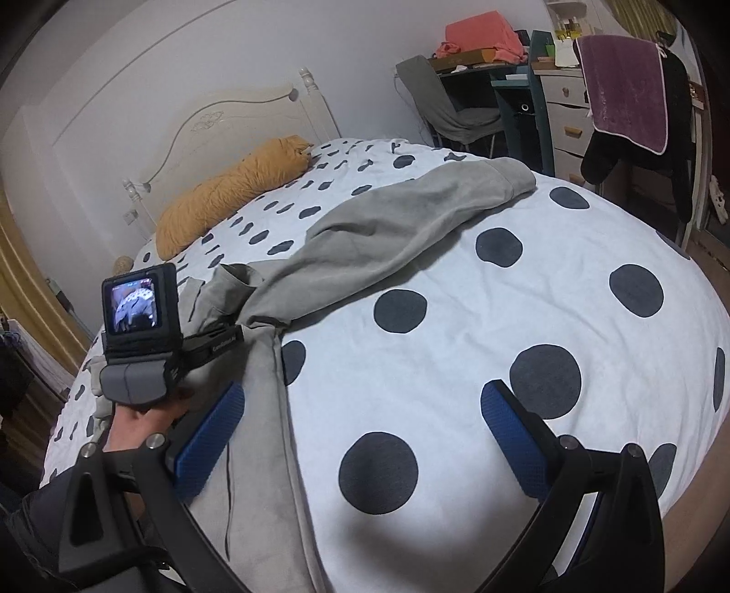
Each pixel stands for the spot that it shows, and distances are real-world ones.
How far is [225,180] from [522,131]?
1.470 m

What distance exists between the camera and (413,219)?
1.113 feet

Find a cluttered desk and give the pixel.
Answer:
(497,73)

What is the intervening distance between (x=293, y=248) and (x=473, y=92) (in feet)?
5.316

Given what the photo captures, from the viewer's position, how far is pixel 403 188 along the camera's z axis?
358mm

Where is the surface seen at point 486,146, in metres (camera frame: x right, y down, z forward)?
(0.789, -0.987, 1.454)

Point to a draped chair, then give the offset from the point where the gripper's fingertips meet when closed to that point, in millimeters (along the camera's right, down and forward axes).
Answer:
[452, 110], offset (498, -1091, 1093)

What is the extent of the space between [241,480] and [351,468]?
0.100m

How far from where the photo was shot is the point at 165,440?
0.207 feet

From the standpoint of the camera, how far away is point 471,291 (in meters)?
0.270

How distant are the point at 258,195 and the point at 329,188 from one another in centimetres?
48.5

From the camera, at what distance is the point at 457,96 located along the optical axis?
4.543 feet

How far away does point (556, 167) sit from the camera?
1.021m

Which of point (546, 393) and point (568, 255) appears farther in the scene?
point (568, 255)

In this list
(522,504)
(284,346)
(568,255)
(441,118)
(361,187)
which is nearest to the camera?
(522,504)

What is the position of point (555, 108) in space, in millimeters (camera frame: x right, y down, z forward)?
(857, -854, 789)

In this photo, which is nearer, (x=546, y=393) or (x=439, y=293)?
(x=546, y=393)

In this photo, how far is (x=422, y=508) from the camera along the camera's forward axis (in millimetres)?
144

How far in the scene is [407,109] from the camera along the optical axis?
5.661 feet
